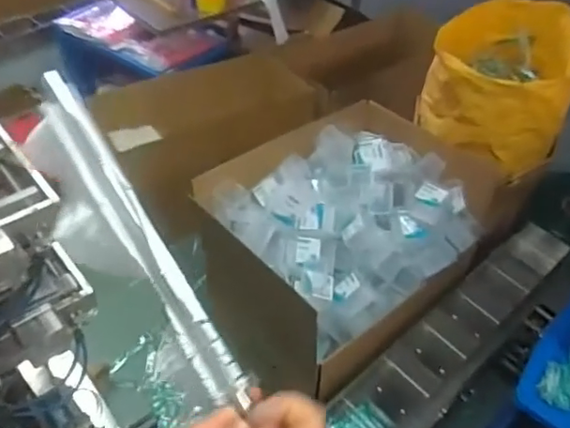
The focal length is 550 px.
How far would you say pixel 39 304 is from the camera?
1042mm

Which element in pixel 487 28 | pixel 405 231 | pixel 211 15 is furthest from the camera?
pixel 211 15

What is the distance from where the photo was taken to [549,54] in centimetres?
153.0

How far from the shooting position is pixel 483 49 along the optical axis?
5.244ft

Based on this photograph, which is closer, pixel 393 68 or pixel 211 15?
pixel 211 15

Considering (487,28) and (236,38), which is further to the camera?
(236,38)

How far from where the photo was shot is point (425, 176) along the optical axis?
138.9 centimetres

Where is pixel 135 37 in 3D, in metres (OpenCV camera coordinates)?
(-0.563, -0.665, 2.078)

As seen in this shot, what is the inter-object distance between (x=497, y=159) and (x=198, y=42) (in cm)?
119.9

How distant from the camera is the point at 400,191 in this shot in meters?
1.42

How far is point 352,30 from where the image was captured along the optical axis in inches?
92.36

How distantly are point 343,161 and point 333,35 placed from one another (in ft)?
3.70

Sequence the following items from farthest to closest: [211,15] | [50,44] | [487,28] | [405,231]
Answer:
[50,44]
[211,15]
[487,28]
[405,231]

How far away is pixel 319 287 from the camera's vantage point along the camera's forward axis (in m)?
1.22

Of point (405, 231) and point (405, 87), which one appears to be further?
point (405, 87)

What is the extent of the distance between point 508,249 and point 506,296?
12.74 inches

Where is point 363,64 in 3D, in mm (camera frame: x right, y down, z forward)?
(338, -646, 2384)

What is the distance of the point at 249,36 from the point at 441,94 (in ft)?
3.05

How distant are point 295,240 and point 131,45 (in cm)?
122.9

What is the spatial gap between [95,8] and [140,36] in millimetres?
376

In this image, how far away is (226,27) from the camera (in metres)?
2.11

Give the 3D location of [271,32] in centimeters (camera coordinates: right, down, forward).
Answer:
(-5.2, -70.0, 212.9)

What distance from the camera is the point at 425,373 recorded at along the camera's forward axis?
125.3 cm
